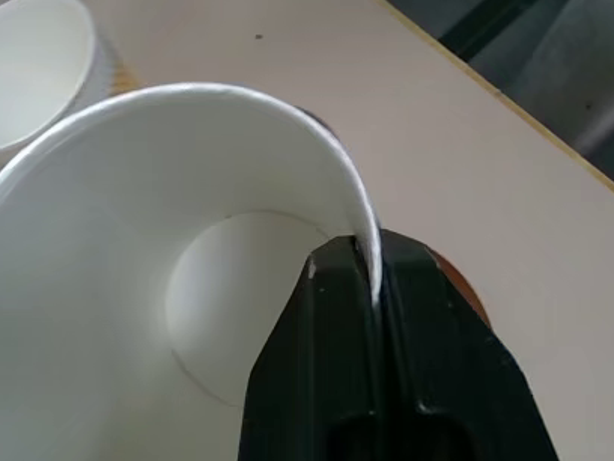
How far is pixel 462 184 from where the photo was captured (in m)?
0.25

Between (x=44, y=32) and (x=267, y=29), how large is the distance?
10.5 cm

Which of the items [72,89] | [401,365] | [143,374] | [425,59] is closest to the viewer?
[401,365]

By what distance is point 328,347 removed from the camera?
0.225 ft

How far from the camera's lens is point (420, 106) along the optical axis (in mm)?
260

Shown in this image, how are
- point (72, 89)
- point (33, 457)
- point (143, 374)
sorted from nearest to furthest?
point (33, 457) < point (143, 374) < point (72, 89)

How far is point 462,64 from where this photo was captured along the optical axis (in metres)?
0.26

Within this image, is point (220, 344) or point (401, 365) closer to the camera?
point (401, 365)

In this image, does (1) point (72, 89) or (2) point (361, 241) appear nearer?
(2) point (361, 241)

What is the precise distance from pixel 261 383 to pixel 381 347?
0.01m

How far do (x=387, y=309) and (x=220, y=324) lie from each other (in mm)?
82

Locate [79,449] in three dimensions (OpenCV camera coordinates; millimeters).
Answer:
(-41, 40, 109)

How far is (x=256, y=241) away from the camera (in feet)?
0.48

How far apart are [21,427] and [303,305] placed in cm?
5.9

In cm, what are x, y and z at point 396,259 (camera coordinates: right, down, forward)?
(1.2, 0.4, 7.9)

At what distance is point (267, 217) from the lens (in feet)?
0.48

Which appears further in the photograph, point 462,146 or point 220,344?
point 462,146

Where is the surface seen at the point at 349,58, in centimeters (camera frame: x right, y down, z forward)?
(2.0, -8.1, 27.4)

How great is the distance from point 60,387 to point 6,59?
0.18 m

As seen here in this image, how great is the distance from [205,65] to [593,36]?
290 millimetres

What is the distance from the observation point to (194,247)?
0.489ft

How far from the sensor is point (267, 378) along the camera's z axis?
6.7 centimetres

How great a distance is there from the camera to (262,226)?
0.15 m
